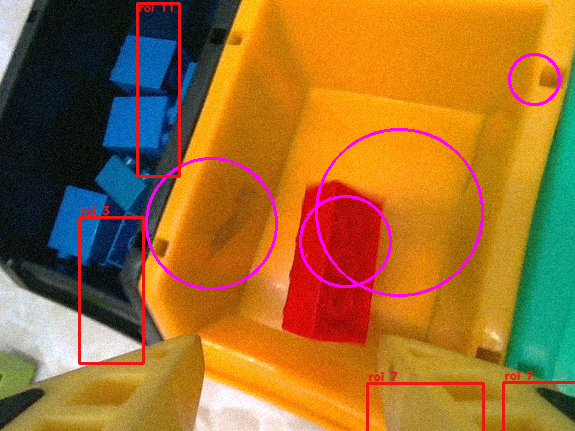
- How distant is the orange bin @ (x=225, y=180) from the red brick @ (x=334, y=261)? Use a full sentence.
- distance from the red brick @ (x=334, y=261) to the orange bin @ (x=225, y=180) is roughly 5.8 cm
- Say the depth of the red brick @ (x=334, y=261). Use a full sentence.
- Measured from the camera, the red brick @ (x=334, y=261) is 13.9 cm away.
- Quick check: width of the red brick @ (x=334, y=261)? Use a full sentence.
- The real width of the red brick @ (x=334, y=261) is roughly 3.5 cm.
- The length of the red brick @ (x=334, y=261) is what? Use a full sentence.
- Taking its longest dimension, the red brick @ (x=334, y=261) measures about 6.2 cm.
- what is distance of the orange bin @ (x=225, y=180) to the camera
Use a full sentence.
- The depth at the orange bin @ (x=225, y=180) is 15.2 cm.
